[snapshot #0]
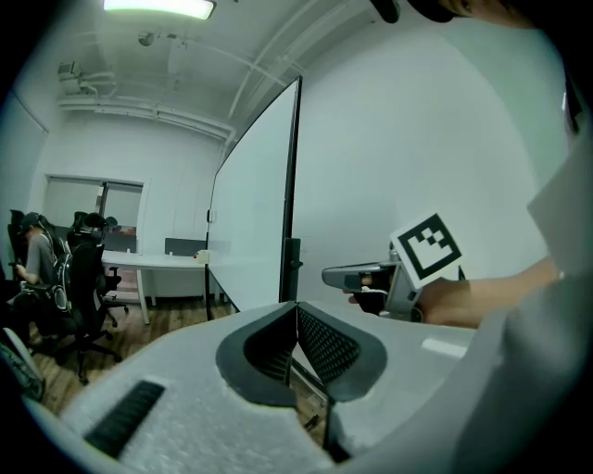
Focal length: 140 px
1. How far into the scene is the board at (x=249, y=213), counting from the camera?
Around 45.0 centimetres.
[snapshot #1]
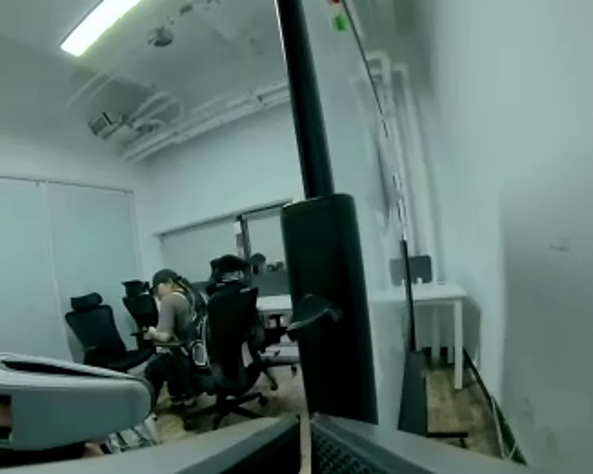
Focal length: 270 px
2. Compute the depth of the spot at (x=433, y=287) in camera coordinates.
Around 208.0 centimetres.
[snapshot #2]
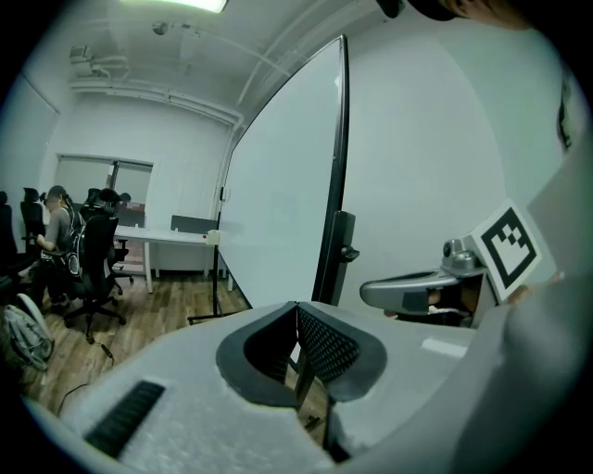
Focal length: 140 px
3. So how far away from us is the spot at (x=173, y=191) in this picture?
Around 175.3 centimetres.
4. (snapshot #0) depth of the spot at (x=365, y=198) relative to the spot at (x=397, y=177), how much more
Around 12.4 centimetres.
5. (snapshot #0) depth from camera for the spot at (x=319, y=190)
Around 94.3 centimetres.
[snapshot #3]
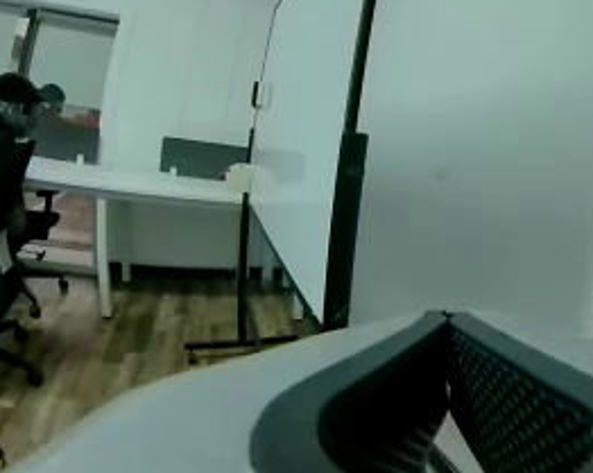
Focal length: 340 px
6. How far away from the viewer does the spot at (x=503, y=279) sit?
Around 80.8 centimetres.
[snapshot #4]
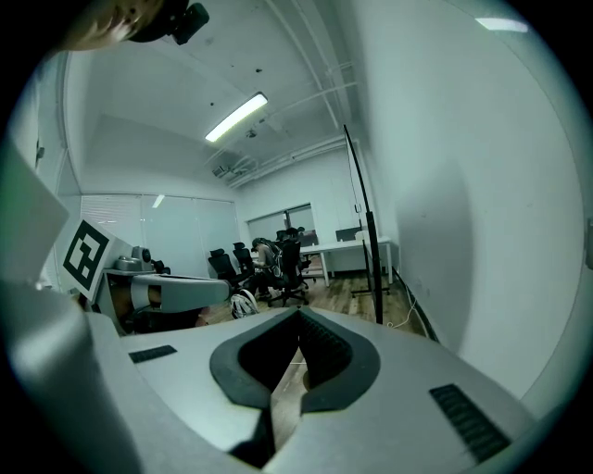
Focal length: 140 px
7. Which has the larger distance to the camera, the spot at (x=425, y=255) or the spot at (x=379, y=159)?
The spot at (x=379, y=159).
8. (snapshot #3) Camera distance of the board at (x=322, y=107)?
Around 56.4 centimetres.
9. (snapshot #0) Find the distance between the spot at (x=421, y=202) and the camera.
Around 48.9 centimetres.
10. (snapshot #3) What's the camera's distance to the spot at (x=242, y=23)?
Around 237.3 centimetres.
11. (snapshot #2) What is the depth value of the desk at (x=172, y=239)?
Around 134.4 centimetres.
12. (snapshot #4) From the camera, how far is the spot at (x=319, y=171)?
Around 306.0 centimetres.
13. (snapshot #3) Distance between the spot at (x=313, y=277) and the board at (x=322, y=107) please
Around 28.6 centimetres.
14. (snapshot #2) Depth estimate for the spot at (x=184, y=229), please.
Around 181.5 centimetres.
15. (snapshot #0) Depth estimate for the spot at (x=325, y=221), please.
Around 89.1 centimetres.
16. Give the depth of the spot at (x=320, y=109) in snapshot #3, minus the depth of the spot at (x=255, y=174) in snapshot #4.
-274.6 centimetres.
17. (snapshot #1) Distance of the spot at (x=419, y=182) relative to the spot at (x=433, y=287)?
Around 101.1 centimetres.
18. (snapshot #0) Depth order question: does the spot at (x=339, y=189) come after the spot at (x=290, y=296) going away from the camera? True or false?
True.
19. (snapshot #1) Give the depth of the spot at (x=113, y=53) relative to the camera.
Around 253.4 centimetres.
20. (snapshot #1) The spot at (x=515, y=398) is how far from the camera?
Around 98.8 centimetres.
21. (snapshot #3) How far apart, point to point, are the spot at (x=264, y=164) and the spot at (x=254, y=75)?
Around 161.1 centimetres.
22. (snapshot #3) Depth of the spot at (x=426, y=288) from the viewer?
Around 117.7 centimetres.
